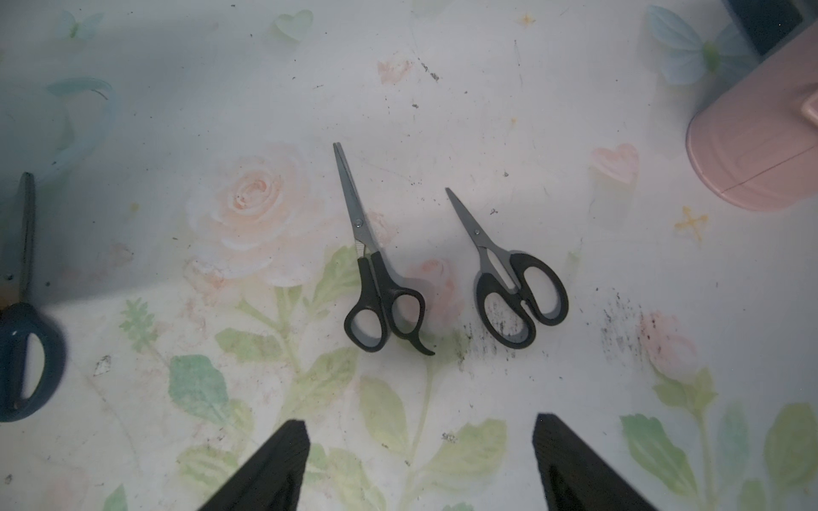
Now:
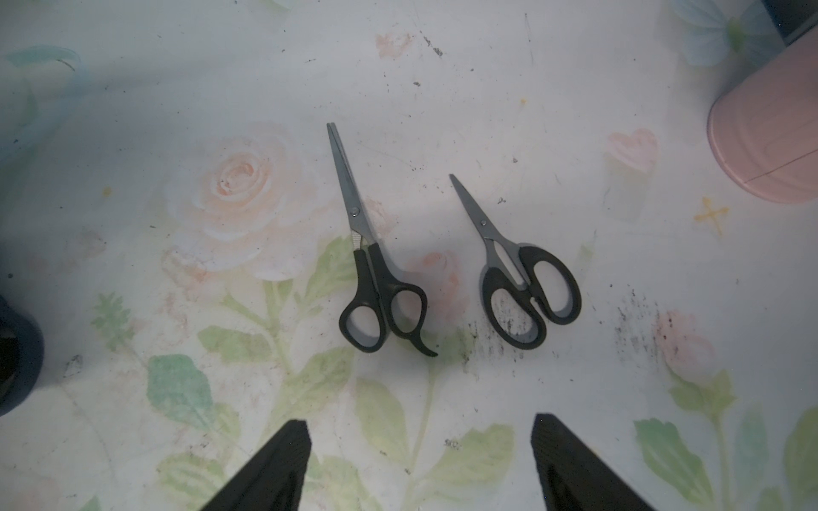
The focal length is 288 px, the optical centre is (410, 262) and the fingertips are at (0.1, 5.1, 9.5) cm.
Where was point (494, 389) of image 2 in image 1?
[488, 386]
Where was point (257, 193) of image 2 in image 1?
[269, 207]
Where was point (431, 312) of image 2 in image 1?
[429, 314]
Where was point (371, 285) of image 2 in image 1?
[373, 290]
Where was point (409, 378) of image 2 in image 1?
[408, 375]
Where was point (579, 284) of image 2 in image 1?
[567, 288]
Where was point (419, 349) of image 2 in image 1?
[418, 349]
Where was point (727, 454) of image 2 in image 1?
[710, 447]
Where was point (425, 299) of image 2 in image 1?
[423, 303]
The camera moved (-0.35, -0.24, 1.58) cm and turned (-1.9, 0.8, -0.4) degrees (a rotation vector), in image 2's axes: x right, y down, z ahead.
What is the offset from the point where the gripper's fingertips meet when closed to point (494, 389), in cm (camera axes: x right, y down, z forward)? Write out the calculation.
Same point in image 1: (488, 386)
Lens distortion: small
Without the rotation = (488, 386) rotated by (1.9, -0.8, 0.4) degrees = (482, 375)
Disparity in y = 375 - 389 = -14 px
Pixels from centre = 375 - 262 = 113 px
Depth = (focal length × move down - pixels from centre × move ahead) / disparity = (288 × (-0.24) - 113 × 1.58) / (-14) = (-69.12 - 178.54) / (-14) = -247.66 / (-14) = 17.7 cm
Right of the camera ≈ 5.2 cm
Down from the camera ≈ 7.3 cm
From the fingertips = (right, down, depth) - fingertips = (5.2, 7.3, 17.7) - (0.1, 5.1, 9.5) = (5.1, 2.2, 8.2) cm
Between the fingers? no
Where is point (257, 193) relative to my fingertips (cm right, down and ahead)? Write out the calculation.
Same point in image 1: (269, 207)
Lens distortion: small
Without the rotation = (269, 207) rotated by (1.9, -0.8, 0.4) degrees = (263, 196)
Disparity in x = 263 - 257 = 6 px, too small to triangulate
Depth by eye ≈ 19.7 cm
Right of the camera ≈ -10.6 cm
Down from the camera ≈ -4.4 cm
From the fingertips = (right, down, depth) - fingertips = (-10.6, -4.4, 19.7) - (0.1, 5.1, 9.5) = (-10.7, -9.5, 10.2) cm
Between the fingers? no
